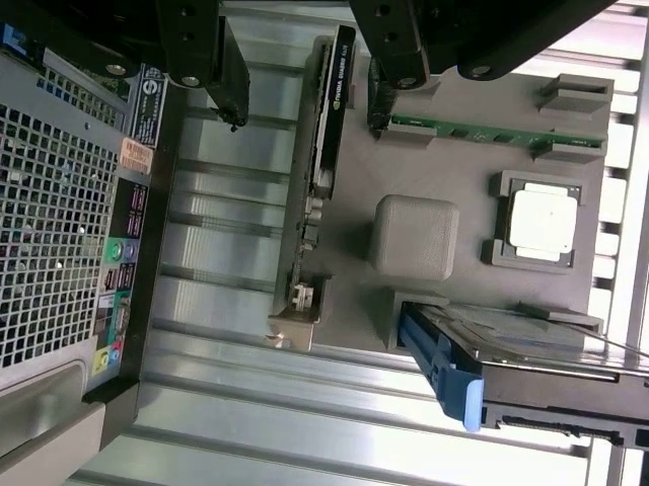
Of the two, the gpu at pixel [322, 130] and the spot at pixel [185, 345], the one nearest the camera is the gpu at pixel [322, 130].
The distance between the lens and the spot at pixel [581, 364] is 13 centimetres.
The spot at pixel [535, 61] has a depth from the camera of 29 centimetres.
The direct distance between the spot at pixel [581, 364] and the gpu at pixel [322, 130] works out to 15 centimetres.
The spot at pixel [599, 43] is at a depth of 29 centimetres.
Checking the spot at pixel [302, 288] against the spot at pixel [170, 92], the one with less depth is the spot at pixel [302, 288].
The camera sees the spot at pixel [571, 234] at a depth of 26 centimetres.
